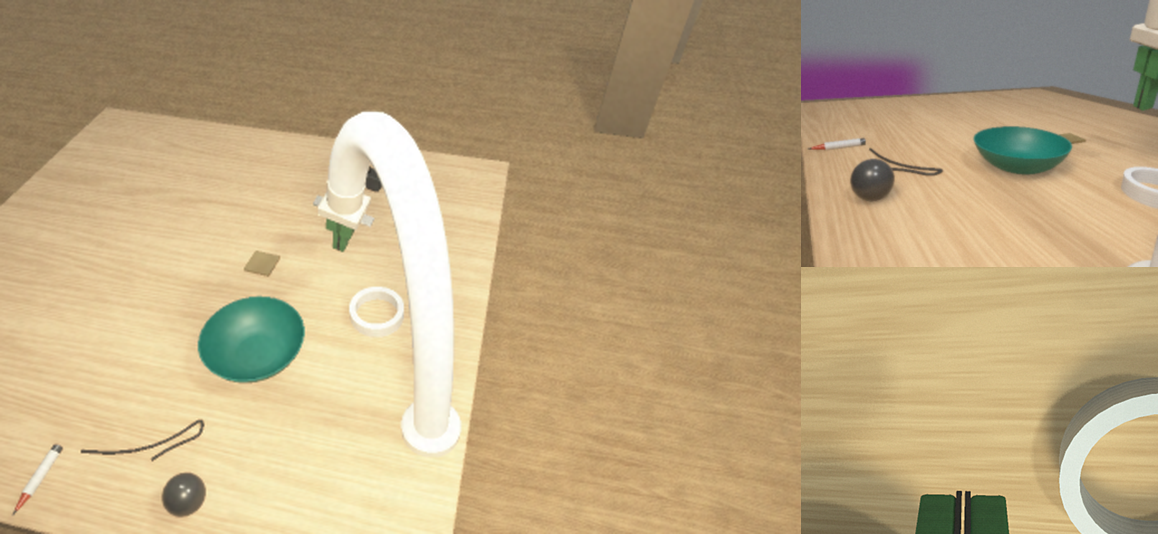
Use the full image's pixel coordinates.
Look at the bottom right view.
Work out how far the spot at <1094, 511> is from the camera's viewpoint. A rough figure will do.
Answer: Somewhere near 215 mm.
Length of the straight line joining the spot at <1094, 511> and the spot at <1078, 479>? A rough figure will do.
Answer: Estimated: 30 mm.
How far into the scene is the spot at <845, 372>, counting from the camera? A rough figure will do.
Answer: Looks like 230 mm.
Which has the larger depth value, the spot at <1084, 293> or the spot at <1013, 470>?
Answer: The farther one is the spot at <1013, 470>.
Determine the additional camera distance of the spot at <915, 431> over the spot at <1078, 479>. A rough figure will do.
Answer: 36 mm farther.
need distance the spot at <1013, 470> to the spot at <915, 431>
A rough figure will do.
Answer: I'd say 63 mm.
